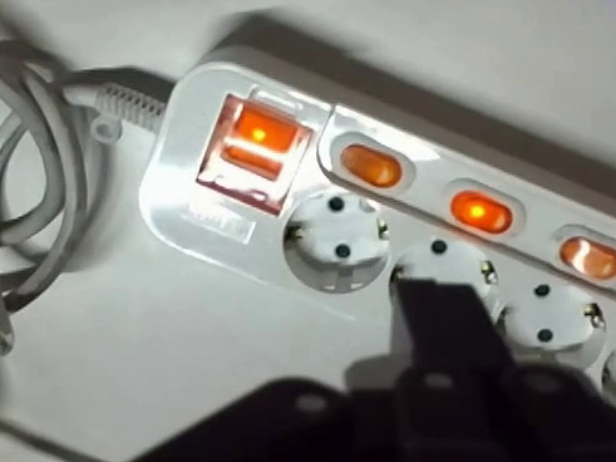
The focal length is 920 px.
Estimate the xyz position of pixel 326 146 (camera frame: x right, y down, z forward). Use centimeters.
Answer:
(0.6, -3.0, 32.6)

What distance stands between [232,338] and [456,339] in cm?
25.7

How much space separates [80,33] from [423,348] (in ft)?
0.85

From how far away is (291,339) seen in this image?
392 mm

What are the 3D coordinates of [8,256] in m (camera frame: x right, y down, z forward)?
(-0.130, 0.011, 0.394)

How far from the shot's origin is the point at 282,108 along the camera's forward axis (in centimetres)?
32.0

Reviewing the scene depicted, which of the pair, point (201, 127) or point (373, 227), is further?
point (373, 227)

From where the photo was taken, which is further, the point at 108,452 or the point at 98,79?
the point at 108,452

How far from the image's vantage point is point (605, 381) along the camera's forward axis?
0.35m

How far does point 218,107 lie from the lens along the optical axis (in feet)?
1.05

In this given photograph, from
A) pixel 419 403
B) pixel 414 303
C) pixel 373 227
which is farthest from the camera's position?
pixel 373 227

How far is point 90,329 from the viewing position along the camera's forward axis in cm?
40.1

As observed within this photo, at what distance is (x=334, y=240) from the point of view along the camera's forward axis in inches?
13.88

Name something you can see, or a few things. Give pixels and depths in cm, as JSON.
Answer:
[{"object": "power strip", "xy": [537, 239], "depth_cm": 33.1}]

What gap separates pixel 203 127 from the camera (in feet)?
1.06

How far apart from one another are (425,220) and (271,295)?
0.280 feet

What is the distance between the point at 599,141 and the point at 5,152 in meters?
0.23

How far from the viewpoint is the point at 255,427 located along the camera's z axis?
4.52 inches
